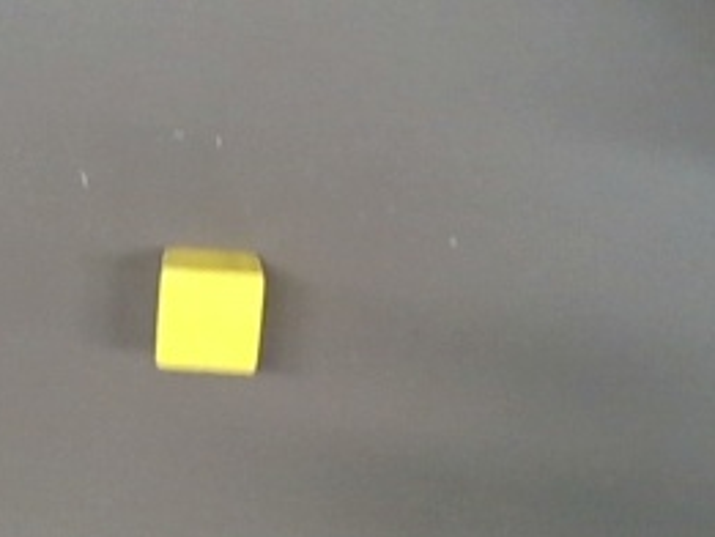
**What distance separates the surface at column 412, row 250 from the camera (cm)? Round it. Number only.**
56

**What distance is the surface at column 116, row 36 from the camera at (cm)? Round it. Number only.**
52

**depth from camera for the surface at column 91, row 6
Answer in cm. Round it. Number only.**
51

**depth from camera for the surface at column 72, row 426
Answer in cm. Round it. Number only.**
56

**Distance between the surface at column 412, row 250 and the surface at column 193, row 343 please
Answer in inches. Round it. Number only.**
5

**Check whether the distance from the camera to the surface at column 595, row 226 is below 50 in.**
Yes

